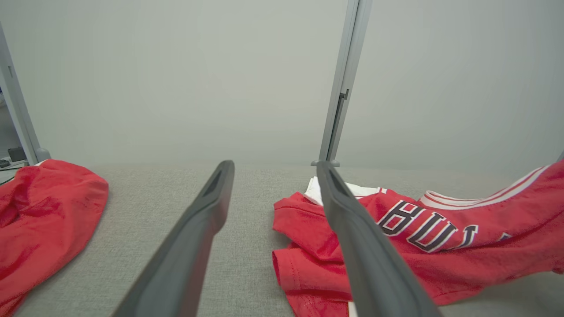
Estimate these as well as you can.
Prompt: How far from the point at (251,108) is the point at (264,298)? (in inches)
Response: Roughly 22.8 inches

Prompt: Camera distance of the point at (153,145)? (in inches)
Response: Roughly 28.9 inches

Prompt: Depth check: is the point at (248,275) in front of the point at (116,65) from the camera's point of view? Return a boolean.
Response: True

